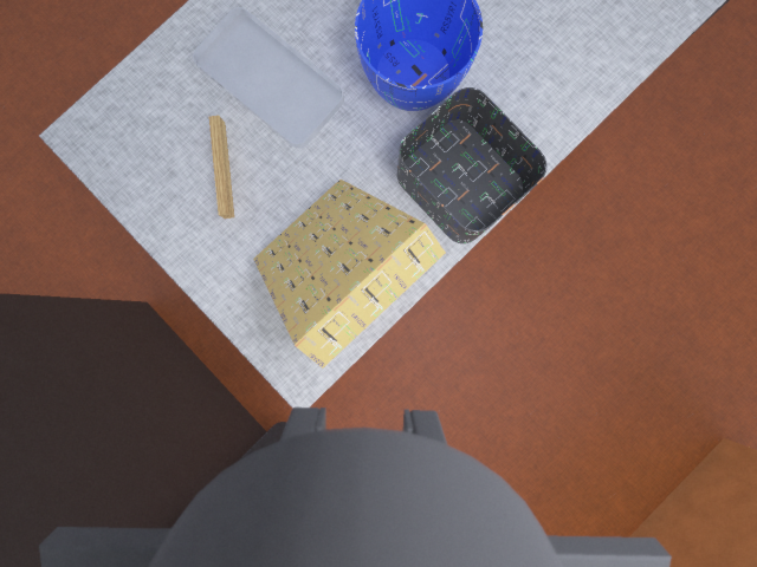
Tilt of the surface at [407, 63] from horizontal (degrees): 0
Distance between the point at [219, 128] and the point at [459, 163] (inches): 14.1
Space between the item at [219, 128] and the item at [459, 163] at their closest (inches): 9.8
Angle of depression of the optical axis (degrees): 86
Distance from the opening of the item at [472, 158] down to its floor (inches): 3.5
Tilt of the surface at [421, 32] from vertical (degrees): 23
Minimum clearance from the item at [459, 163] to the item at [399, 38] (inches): 0.4
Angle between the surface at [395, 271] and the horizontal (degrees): 37
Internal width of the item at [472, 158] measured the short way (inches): 5.5
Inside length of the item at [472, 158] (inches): 6.2
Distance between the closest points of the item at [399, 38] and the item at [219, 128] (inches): 8.7
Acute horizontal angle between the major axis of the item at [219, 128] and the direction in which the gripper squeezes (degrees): 81
